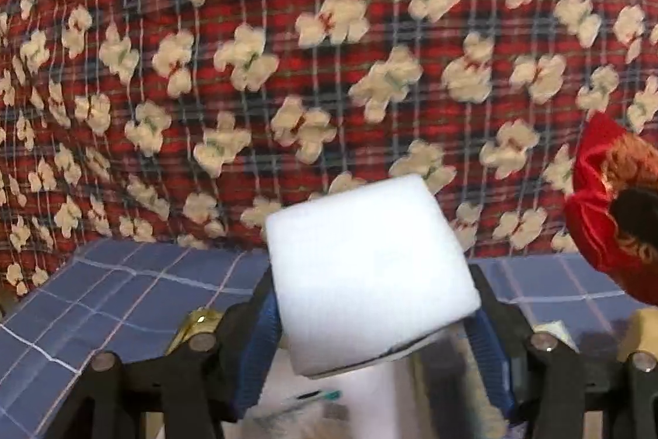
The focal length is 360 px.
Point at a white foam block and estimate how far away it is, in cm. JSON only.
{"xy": [366, 266], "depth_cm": 10.0}
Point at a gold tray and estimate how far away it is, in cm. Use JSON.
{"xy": [196, 320], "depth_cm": 26.5}
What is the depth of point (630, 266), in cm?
11.1
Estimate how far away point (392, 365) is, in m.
0.273
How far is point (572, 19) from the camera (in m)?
0.347
